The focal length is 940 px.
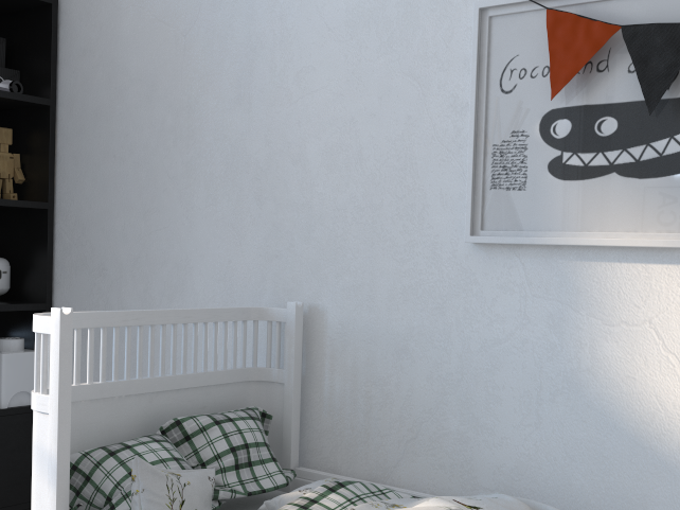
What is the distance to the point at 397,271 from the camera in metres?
2.08

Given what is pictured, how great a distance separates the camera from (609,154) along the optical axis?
5.73ft

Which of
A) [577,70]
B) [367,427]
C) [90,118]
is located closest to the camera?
[577,70]

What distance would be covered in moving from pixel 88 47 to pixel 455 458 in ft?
5.37

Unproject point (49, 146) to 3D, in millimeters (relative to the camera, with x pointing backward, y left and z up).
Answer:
(-2856, 862, 319)

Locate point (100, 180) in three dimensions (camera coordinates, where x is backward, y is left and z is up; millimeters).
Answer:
(-2746, 687, 211)

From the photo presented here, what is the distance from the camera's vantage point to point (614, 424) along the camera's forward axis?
1.75 metres

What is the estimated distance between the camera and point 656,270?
1709 millimetres

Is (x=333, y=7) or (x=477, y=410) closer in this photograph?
(x=477, y=410)

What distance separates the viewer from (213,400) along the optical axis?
217 cm

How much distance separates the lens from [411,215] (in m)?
2.06

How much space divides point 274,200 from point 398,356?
0.52 m

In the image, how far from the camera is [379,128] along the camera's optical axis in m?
2.12

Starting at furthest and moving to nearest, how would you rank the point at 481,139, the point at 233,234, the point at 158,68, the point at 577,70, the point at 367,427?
the point at 158,68, the point at 233,234, the point at 367,427, the point at 481,139, the point at 577,70

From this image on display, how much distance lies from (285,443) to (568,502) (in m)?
0.70

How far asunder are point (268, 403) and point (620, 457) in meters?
0.87

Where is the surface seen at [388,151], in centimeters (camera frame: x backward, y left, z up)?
(-210, -11, 23)

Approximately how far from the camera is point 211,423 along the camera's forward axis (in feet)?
6.57

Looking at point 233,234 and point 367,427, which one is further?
point 233,234

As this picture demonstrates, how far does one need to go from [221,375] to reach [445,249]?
60cm

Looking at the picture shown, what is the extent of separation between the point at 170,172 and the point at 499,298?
106 cm

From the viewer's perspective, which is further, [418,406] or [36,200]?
[36,200]

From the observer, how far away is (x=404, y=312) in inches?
81.2
